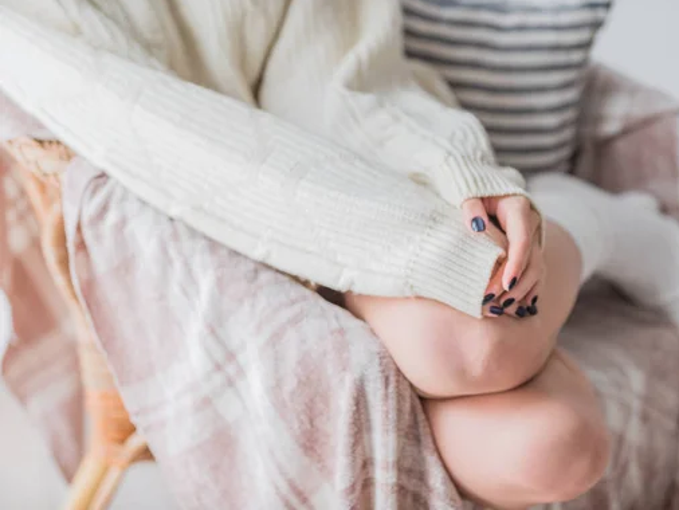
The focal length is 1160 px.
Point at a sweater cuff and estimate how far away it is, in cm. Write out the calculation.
Position in the image: (474, 180)
Endpoints: (428, 177), (525, 184)
Span in the image = √((525 - 428)² + (184 - 177)²) = 97 px
Actual span ≈ 9.7 cm
Distance from the camera = focal length × actual span / span in the image = 1160 × 9.7 / 97 = 116.0 cm
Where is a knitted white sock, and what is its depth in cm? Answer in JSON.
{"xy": [632, 246], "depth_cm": 142.3}
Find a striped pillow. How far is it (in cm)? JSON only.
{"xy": [509, 66], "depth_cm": 153.6}
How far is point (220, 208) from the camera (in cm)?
112.2
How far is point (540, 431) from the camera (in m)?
1.08
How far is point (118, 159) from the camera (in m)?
1.13
